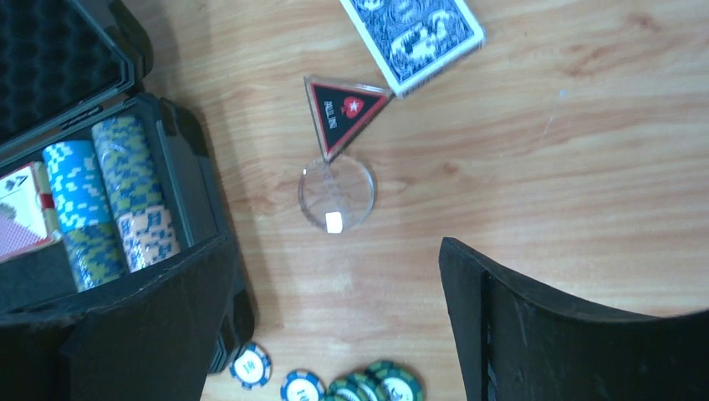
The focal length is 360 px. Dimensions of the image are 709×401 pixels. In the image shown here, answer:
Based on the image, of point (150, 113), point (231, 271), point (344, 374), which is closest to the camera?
point (231, 271)

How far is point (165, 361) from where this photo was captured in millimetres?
94

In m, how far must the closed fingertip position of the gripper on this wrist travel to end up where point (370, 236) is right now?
0.12

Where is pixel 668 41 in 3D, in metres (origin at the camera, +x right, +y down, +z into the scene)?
(0.187, -0.093, 0.210)

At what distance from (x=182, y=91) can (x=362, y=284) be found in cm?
22.3

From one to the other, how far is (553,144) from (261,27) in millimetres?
232

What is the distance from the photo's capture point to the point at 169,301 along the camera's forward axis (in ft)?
0.31

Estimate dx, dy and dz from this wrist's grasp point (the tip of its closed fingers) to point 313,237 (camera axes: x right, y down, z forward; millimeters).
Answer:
(-23, 12, 130)

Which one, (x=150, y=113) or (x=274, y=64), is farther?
(x=274, y=64)

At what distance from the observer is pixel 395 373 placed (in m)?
0.26

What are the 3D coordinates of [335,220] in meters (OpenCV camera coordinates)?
(-0.011, 0.016, 0.270)

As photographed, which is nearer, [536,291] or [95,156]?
[536,291]

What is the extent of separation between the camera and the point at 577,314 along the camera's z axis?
67 mm

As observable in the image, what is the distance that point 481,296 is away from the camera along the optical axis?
0.10 meters

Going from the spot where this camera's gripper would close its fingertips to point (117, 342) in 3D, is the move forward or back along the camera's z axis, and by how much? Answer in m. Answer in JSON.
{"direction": "back", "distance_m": 0.074}

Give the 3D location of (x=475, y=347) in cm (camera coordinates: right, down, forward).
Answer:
(3.6, 4.3, 10.3)

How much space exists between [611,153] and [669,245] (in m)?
0.06

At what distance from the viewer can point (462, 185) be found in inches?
9.71

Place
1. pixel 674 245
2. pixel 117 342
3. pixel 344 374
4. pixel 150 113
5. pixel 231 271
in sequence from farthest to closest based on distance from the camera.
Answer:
pixel 344 374
pixel 150 113
pixel 674 245
pixel 231 271
pixel 117 342

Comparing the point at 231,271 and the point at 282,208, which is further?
the point at 282,208

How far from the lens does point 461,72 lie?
24.3 cm

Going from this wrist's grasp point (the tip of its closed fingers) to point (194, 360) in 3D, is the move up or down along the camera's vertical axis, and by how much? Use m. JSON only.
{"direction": "down", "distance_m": 0.032}

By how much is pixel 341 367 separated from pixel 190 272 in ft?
0.68

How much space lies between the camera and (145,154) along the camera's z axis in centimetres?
25.3

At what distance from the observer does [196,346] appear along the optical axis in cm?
11.2

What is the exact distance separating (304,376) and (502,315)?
0.24 m

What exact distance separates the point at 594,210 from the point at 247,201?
250 millimetres
